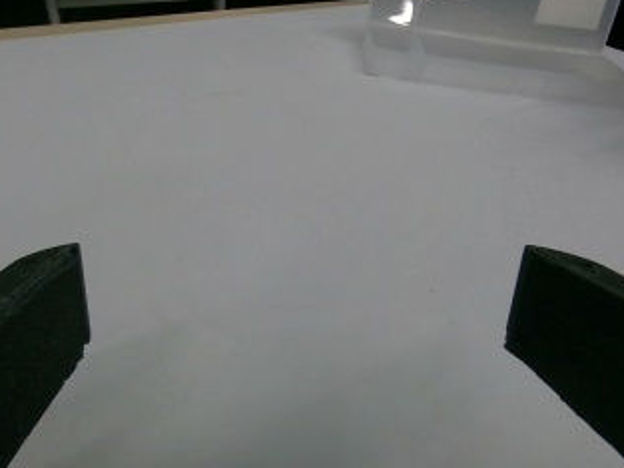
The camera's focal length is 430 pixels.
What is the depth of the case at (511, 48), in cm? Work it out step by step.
Physical size ~ 23.2 cm
Endpoints: (363, 48), (605, 48)
Size in pixels = 605 - 363 = 242 px
Depth = focal length * physical size / size in pixels = 430 * 23.2 / 242 = 41.2 cm
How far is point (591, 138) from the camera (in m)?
0.304
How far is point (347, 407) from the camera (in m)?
0.144
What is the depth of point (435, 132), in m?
0.295
